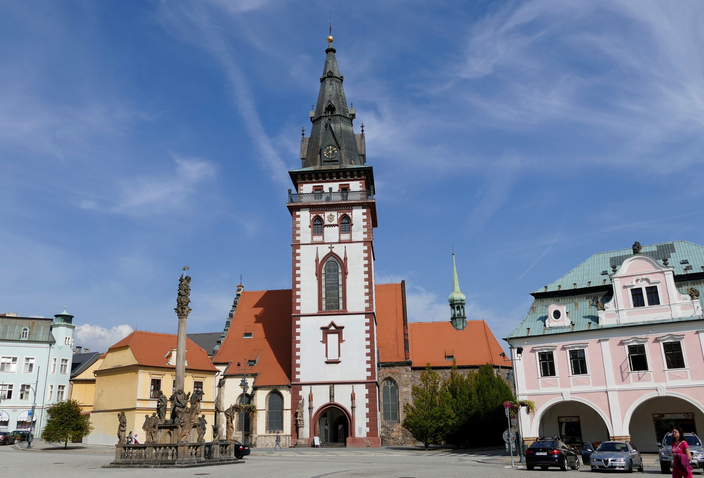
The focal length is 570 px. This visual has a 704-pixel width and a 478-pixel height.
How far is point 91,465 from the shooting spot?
80.3ft

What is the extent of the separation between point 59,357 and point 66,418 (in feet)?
77.5

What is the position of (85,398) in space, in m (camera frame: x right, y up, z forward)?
(-26.65, -15.96, 57.44)

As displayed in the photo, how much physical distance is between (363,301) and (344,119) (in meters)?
15.8

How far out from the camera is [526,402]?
31844 millimetres

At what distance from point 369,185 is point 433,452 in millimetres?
21279

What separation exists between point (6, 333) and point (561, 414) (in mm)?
52490

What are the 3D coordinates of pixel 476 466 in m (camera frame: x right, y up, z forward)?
(5.18, -9.45, 23.83)

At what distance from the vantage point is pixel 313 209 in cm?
4534

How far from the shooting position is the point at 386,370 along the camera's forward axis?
154ft

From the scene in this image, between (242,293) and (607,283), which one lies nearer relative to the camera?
(607,283)

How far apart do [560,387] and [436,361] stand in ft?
59.3

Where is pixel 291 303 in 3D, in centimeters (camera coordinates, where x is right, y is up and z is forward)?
(-532, -569, 5038)

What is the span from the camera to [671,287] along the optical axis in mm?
30438

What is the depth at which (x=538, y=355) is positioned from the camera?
3319 cm

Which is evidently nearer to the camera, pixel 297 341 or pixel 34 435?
pixel 297 341

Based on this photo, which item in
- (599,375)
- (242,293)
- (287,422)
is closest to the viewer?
(599,375)

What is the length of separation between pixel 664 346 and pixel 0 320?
5894cm

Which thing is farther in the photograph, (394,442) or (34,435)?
(34,435)

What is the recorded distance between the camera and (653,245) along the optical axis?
112 feet

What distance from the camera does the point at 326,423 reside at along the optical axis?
4356cm

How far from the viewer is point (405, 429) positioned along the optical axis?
4541cm

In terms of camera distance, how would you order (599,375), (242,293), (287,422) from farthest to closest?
(242,293)
(287,422)
(599,375)
